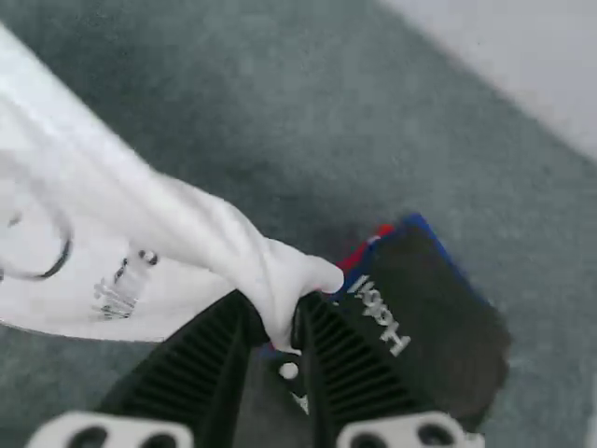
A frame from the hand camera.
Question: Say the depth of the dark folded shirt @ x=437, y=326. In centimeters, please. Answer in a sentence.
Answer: Along the camera's viewing axis, the dark folded shirt @ x=437, y=326 is 32 cm out.

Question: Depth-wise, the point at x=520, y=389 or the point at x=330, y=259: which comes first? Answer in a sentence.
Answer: From the camera's viewpoint, the closer of the point at x=520, y=389 and the point at x=330, y=259 is the point at x=330, y=259.

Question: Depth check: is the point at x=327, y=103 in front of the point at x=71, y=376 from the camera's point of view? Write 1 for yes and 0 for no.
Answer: 0

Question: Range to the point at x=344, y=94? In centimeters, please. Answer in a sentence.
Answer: The distance from the camera to the point at x=344, y=94 is 41 cm.

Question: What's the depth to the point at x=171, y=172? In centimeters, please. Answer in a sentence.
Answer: The camera is separated from the point at x=171, y=172 by 32 cm.

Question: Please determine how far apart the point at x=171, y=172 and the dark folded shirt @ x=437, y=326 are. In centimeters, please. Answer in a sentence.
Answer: Between the point at x=171, y=172 and the dark folded shirt @ x=437, y=326, the distance is 24 cm.

